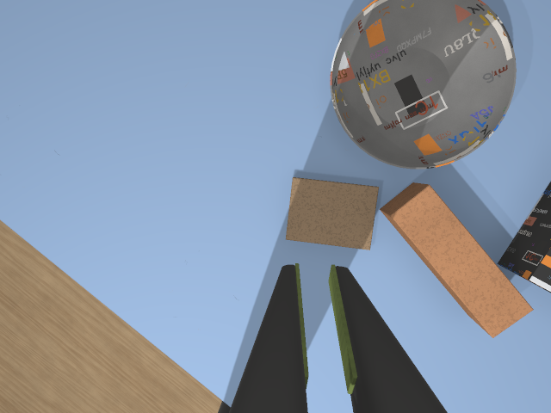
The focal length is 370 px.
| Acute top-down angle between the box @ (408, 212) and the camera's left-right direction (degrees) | 50 |
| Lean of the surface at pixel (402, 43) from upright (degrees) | 57 |
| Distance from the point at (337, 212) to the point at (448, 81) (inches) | 6.9 |
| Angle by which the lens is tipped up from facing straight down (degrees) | 8 |
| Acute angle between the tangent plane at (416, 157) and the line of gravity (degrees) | 44 |
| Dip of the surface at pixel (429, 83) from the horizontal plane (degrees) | 0 |
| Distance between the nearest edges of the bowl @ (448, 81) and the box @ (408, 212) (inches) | 0.6 |
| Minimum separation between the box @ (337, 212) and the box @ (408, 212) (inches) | 0.2 |
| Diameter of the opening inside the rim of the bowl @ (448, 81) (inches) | 6.5 |
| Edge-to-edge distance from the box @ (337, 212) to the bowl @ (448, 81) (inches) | 1.5 |
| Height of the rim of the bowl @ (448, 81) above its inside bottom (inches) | 1.6 |
